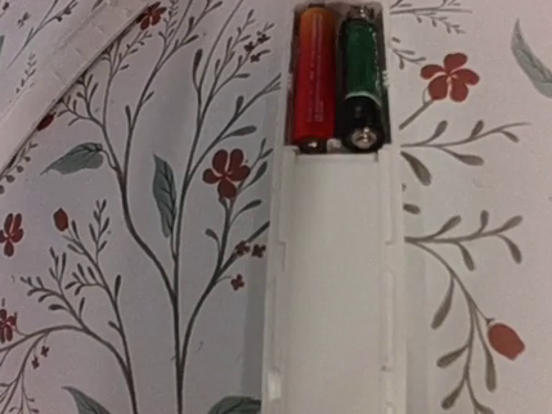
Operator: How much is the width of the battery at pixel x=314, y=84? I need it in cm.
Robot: 1.1 cm wide.
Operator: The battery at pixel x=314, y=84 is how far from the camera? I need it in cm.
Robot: 10.5 cm from the camera.
